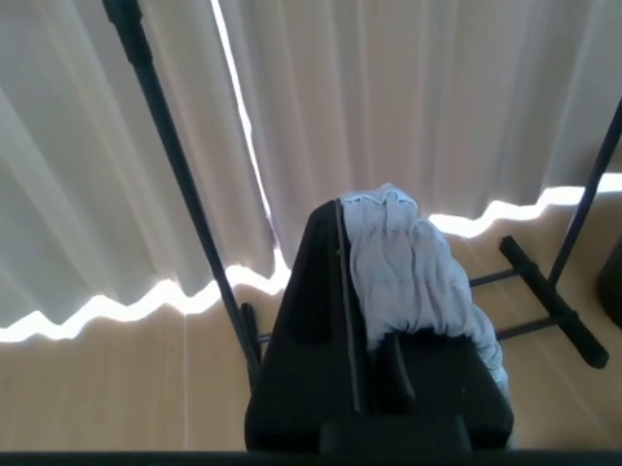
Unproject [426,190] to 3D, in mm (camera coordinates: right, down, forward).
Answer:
(300, -112, 1094)

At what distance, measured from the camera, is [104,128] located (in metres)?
0.799

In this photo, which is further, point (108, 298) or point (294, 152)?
point (108, 298)

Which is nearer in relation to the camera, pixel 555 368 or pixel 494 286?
pixel 555 368

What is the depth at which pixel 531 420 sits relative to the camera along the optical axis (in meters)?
0.832

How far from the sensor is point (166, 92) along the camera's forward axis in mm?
798

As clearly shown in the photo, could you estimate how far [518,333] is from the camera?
954 millimetres

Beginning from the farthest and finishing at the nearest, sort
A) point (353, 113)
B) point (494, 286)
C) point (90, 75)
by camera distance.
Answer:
point (494, 286) → point (353, 113) → point (90, 75)

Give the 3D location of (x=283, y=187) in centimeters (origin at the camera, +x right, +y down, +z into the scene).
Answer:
(-6.6, -10.7, 96.9)

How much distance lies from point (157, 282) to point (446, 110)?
2.744ft

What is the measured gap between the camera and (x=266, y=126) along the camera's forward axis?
0.863 metres

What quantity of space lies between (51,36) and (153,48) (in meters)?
0.156

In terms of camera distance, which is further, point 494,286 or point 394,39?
point 494,286

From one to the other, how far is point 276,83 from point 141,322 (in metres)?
0.703

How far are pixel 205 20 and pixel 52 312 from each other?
80.9 cm

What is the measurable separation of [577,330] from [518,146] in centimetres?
46.7

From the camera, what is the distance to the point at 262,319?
3.544ft

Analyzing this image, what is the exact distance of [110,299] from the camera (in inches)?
43.58

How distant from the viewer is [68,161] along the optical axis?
0.830 metres

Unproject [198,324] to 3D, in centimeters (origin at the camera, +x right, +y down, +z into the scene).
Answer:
(-28.7, 23.1, 107.9)

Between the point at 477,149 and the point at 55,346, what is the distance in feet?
3.856

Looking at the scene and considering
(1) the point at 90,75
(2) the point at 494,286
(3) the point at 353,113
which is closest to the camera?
(1) the point at 90,75

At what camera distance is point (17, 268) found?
951mm
